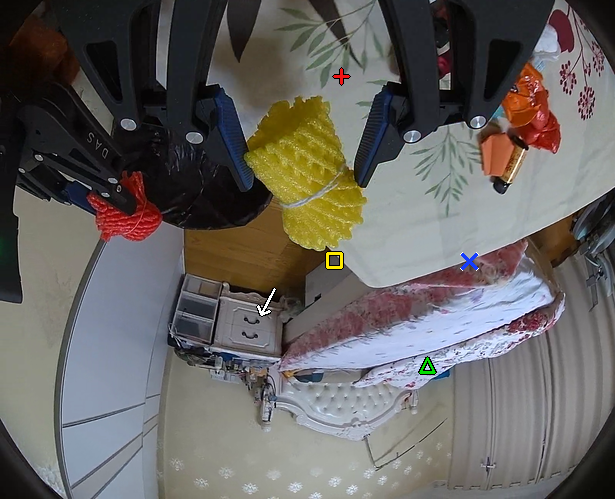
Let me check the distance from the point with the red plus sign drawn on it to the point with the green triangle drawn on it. approx. 2.27 metres
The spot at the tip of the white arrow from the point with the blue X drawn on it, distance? approx. 1.59 metres
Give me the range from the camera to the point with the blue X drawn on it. approx. 0.49 metres
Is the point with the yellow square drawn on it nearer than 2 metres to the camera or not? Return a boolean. true
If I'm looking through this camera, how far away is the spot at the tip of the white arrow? approx. 1.79 metres
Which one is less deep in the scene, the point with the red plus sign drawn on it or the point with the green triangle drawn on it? the point with the red plus sign drawn on it
